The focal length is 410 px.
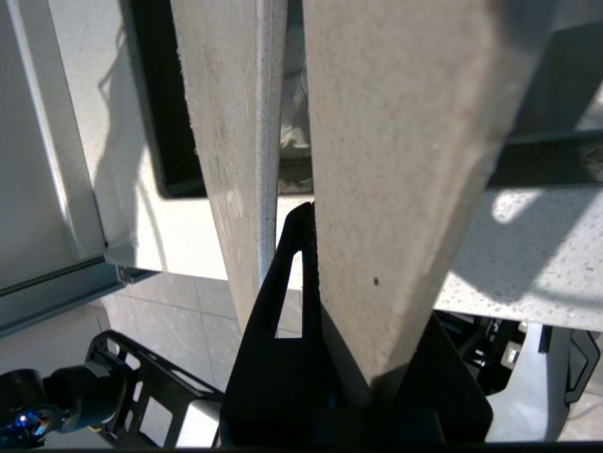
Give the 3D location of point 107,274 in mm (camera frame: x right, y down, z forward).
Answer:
(-324, 80, 662)

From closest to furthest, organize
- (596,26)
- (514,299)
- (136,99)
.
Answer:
(514,299) < (596,26) < (136,99)

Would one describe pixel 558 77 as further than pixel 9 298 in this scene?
No

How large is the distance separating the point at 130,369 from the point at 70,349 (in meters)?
2.021

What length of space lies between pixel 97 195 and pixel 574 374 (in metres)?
0.982

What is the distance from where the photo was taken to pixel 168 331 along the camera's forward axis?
210.9 cm

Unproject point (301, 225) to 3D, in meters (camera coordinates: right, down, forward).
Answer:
(0.000, 0.000, 0.122)

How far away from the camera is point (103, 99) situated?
0.532 metres

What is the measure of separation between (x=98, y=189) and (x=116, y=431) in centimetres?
36.1

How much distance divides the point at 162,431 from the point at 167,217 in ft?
0.979

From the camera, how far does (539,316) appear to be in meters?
0.291

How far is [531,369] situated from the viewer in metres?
0.891

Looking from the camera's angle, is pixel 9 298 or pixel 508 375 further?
pixel 508 375

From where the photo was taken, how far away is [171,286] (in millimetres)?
2003

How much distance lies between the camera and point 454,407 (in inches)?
2.68

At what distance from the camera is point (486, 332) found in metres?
0.975

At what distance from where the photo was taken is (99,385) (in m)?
0.549

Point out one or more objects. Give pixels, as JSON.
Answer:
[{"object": "pale beige cutting board", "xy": [387, 158]}]
